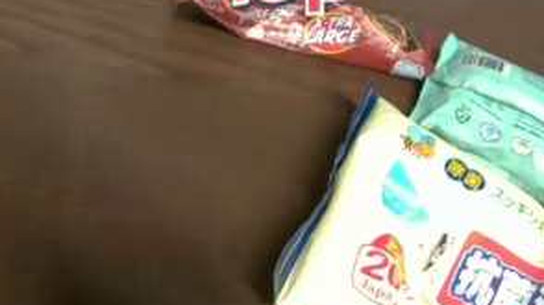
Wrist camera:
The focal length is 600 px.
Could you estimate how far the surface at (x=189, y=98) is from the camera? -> Looks like 303 millimeters.
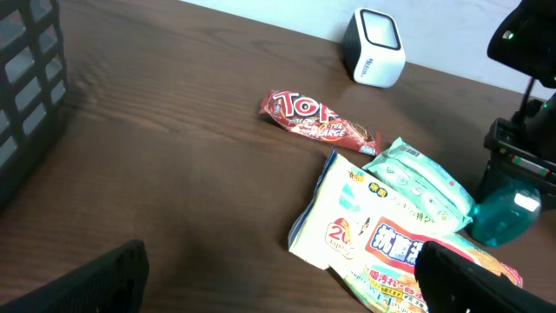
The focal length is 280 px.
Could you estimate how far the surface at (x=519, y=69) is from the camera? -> Looks like 265 millimeters.
